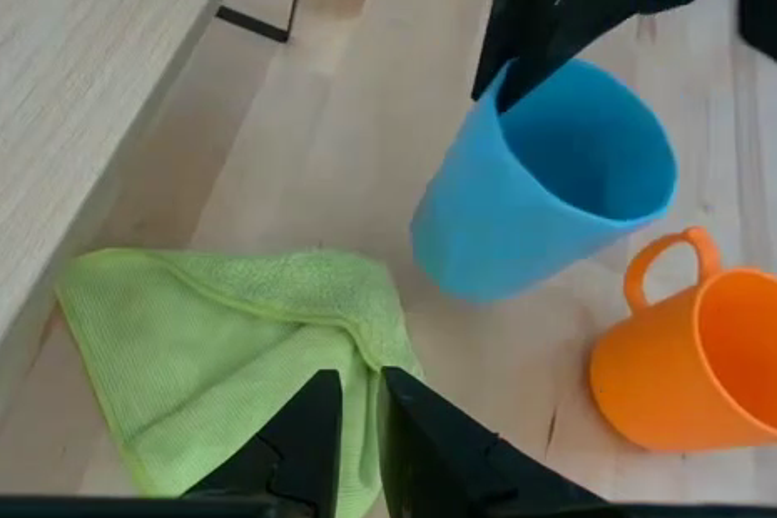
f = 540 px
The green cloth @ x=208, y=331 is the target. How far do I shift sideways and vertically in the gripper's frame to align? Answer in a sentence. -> Go 65 mm left and 60 mm down.
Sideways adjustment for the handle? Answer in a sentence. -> That's 197 mm right.
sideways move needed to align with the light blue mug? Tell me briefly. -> From here, 113 mm right.
